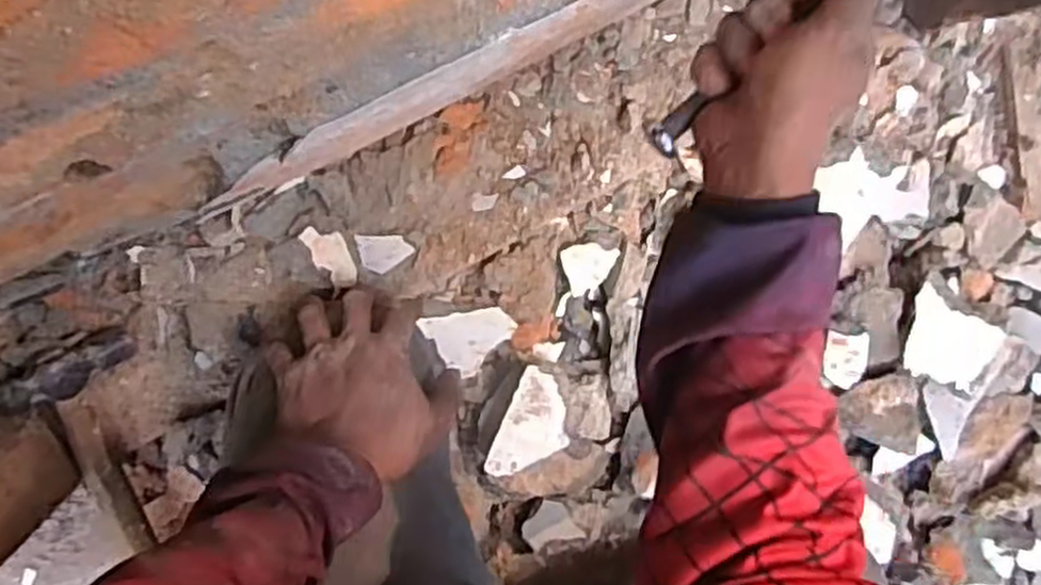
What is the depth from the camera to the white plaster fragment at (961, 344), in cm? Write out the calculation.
Opposite edges: (914, 301), (999, 356)
Real size across the line of sight ≈ 8.9 cm
Apparent size = √((999 − 914)² + (356 − 301)²) = 101 px
Focal length ≈ 820 px
Depth = focal length × real size ÷ apparent size = 820 × 8.9 ÷ 101 = 72.3 cm
